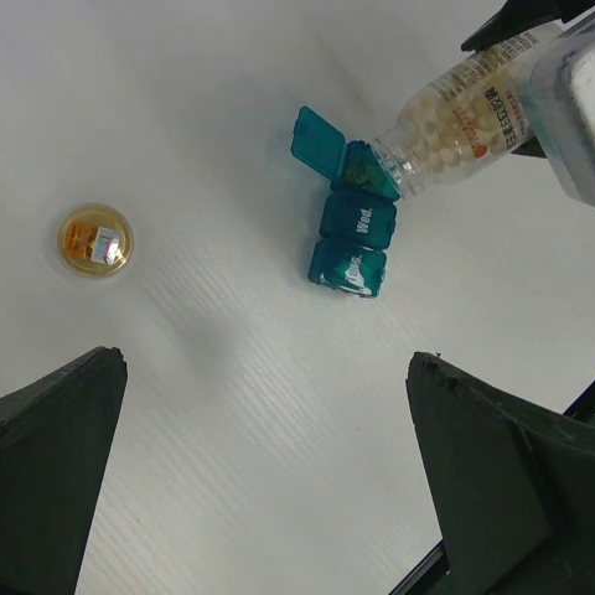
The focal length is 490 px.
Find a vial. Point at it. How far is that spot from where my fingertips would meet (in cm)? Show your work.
Where the fingertips would meet: pixel (264, 359), depth: about 14.9 cm
Vial: pixel (465, 120), depth: about 22.6 cm
Forward = object depth - fingertip depth = 22.6 - 14.9 = 7.7 cm
Right of the fingertips: about 9.2 cm
Down from the fingertips: about -10.2 cm
Straight-line distance = sqrt(forward^2 + right^2 + down^2) = sqrt(7.7^2 + 9.2^2 + (-10.2)^2) = 15.7 cm
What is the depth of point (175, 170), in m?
0.27
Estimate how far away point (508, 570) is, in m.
0.09
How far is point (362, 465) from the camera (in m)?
0.30
